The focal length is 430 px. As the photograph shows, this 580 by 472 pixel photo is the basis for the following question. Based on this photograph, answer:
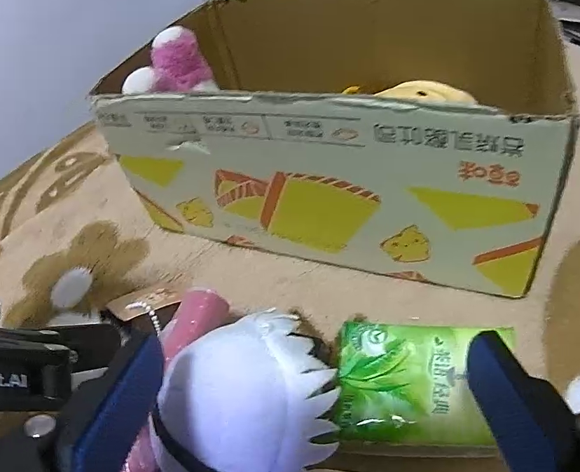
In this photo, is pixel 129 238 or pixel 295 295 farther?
pixel 129 238

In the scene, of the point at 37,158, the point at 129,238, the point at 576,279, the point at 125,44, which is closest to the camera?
the point at 576,279

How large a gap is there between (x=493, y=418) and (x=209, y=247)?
212mm

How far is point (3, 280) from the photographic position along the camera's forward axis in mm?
283

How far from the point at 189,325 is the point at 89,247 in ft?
0.502

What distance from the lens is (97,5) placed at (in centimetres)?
100.6

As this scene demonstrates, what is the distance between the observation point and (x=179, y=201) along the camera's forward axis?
10.05 inches

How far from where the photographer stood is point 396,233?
7.79 inches

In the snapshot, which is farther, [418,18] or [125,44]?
[125,44]

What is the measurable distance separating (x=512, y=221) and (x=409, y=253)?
5.6 cm

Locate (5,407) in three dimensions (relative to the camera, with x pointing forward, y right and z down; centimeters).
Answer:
(9.9, -8.3, 5.0)

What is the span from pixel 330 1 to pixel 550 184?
7.74 inches

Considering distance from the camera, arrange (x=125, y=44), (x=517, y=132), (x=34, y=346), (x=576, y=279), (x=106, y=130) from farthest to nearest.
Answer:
(x=125, y=44), (x=106, y=130), (x=576, y=279), (x=517, y=132), (x=34, y=346)

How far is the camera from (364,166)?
173 millimetres

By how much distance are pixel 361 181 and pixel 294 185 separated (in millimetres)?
34

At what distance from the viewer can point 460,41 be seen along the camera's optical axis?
24.2 cm

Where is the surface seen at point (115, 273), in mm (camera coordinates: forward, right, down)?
(271, -116, 25)

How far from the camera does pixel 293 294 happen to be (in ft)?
0.766

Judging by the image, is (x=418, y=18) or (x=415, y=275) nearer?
(x=415, y=275)

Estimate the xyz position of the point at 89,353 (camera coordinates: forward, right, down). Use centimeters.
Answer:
(15.5, -8.0, 4.7)

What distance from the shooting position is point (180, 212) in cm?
26.6

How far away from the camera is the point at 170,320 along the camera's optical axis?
0.196 metres

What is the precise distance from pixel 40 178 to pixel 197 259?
0.867 ft
